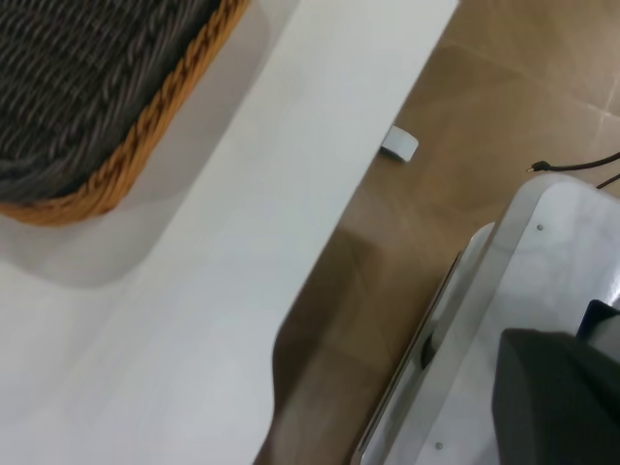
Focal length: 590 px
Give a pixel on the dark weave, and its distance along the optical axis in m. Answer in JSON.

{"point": [78, 68], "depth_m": 0.38}

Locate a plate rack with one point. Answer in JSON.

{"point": null}

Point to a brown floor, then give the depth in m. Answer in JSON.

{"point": [484, 78], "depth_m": 1.36}

